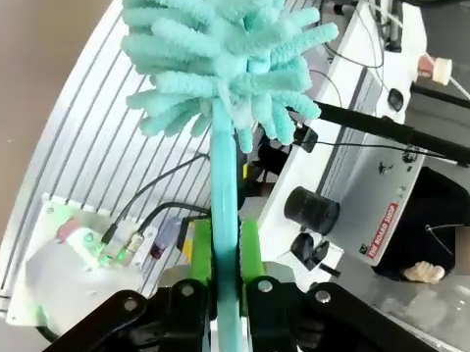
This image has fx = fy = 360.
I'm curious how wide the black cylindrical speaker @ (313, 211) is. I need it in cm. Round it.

approx. 7 cm

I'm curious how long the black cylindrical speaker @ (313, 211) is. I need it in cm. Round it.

approx. 12 cm

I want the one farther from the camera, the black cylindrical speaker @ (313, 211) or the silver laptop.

the silver laptop

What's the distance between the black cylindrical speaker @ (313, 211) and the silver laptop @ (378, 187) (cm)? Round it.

approx. 25 cm

